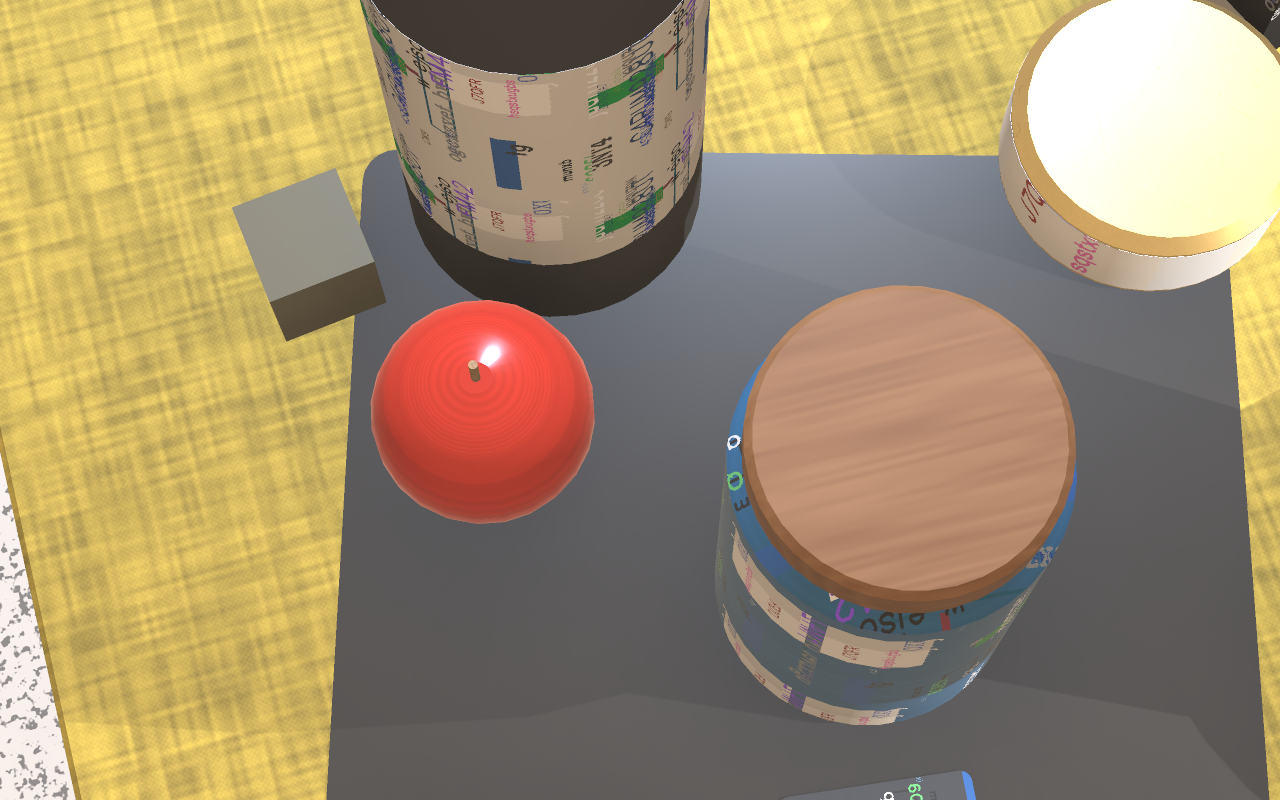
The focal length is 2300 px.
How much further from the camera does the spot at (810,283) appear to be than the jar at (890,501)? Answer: About 16.2 cm.
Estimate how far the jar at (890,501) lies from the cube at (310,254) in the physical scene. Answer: About 20.9 cm apart.
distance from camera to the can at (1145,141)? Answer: It's roughly 65.8 cm from the lens.
